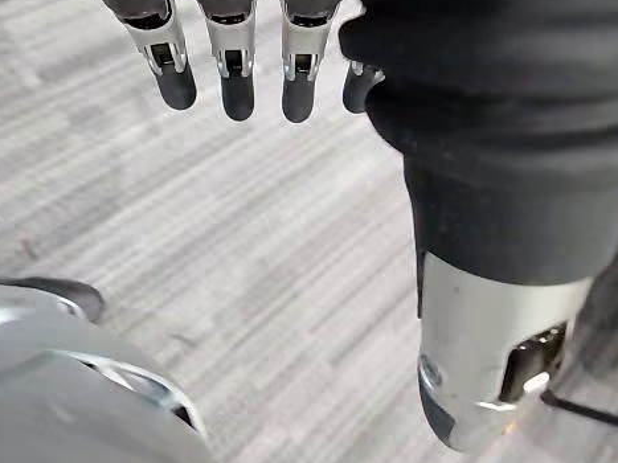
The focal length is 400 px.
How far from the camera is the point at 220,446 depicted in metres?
0.56

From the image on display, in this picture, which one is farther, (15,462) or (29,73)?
(29,73)

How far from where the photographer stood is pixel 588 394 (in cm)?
95.8

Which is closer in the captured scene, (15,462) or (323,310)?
(15,462)

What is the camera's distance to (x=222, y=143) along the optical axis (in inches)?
23.29

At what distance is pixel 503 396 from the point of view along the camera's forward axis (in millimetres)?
81

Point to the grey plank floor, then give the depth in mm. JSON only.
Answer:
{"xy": [5, 97], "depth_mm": 467}

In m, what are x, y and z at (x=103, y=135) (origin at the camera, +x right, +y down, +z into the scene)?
(-0.275, -0.129, 0.514)

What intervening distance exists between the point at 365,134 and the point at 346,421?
0.48 metres

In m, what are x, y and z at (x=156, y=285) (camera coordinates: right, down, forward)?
(-0.206, 0.072, 0.529)

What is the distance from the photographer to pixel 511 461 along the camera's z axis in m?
0.84

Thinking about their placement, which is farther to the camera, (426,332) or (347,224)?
(347,224)

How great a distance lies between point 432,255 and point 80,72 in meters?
0.58

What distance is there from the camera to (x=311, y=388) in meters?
0.64

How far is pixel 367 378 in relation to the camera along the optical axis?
2.248ft

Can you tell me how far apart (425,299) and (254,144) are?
0.57 meters

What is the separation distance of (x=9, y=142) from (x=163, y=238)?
0.22 metres

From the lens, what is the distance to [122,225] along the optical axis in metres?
0.52
